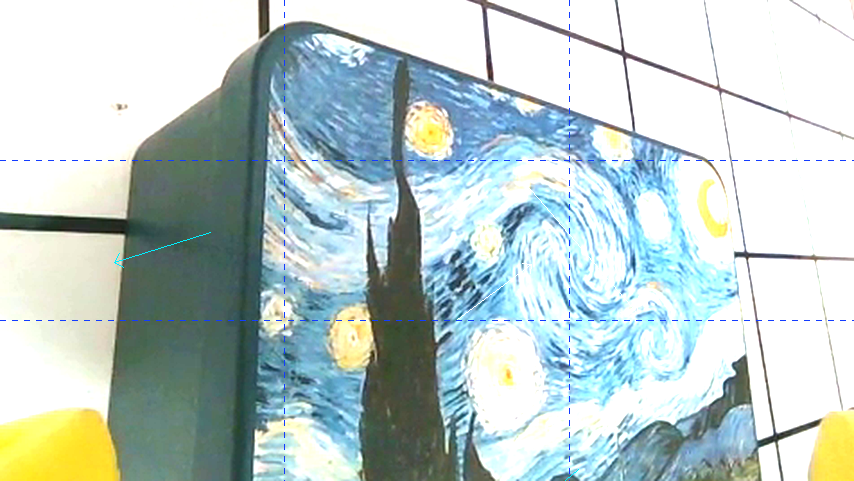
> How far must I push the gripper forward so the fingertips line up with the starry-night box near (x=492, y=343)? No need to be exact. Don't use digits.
five centimetres
